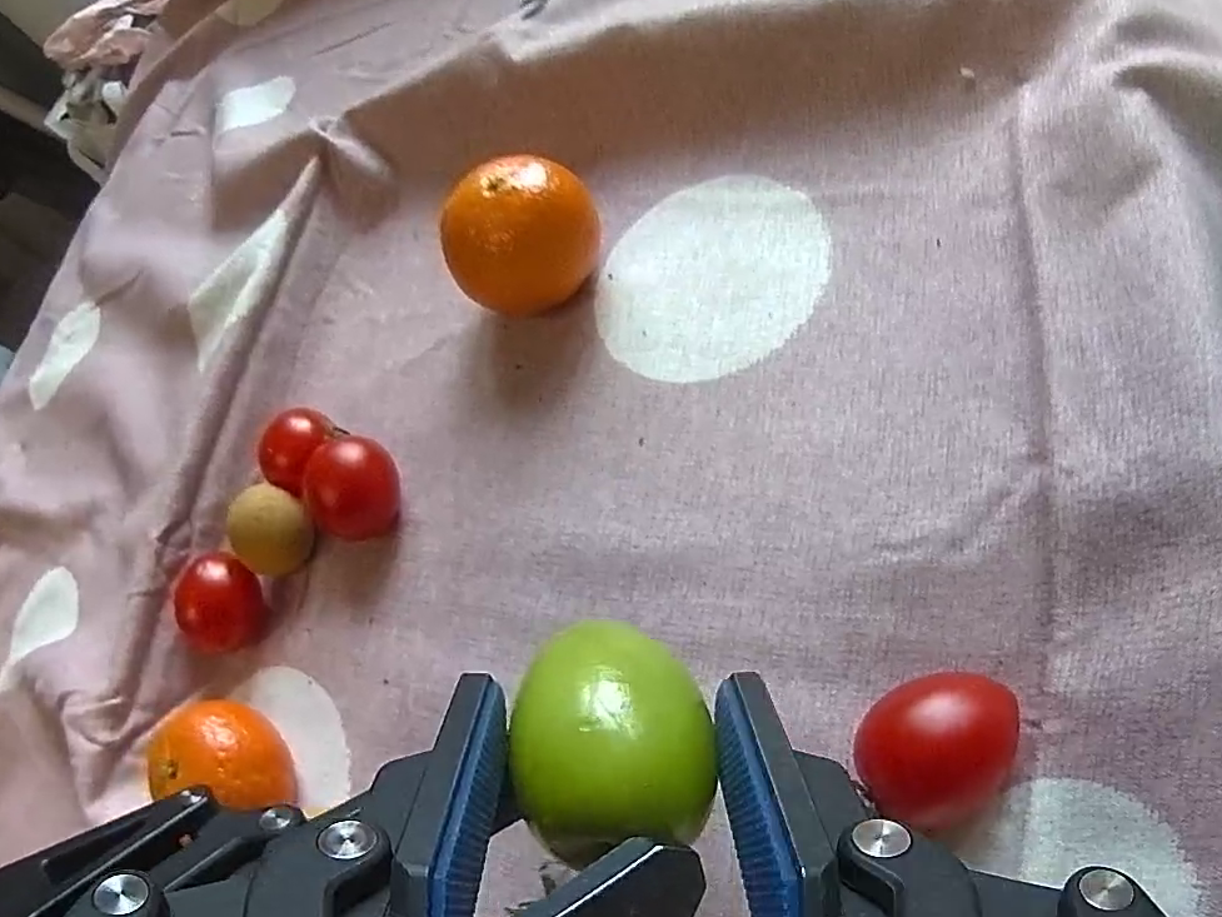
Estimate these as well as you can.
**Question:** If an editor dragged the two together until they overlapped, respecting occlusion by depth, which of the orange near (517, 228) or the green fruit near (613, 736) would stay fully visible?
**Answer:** the green fruit

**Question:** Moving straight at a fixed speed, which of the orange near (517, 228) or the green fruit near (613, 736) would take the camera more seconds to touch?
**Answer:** the orange

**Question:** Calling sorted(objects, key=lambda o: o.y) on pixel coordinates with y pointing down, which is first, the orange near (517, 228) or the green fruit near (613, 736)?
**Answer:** the orange

